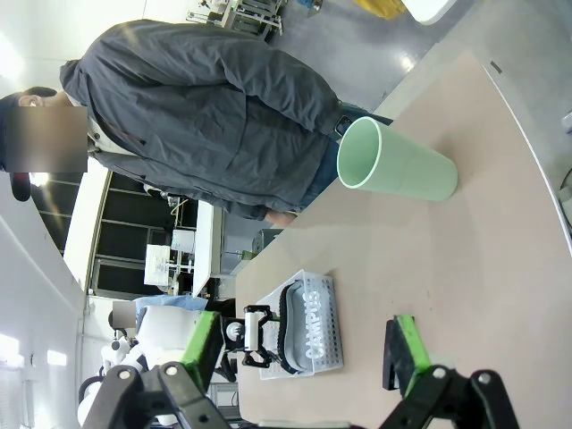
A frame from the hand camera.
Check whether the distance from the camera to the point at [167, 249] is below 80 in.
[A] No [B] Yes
[A] No
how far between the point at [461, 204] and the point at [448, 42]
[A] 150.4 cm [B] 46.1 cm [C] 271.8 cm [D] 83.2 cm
[A] 150.4 cm
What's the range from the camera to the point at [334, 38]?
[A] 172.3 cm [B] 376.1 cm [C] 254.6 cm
[C] 254.6 cm
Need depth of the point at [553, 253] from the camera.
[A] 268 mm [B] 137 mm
[A] 268 mm
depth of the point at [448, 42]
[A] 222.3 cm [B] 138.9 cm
[B] 138.9 cm
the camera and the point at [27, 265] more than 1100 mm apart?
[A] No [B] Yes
[B] Yes
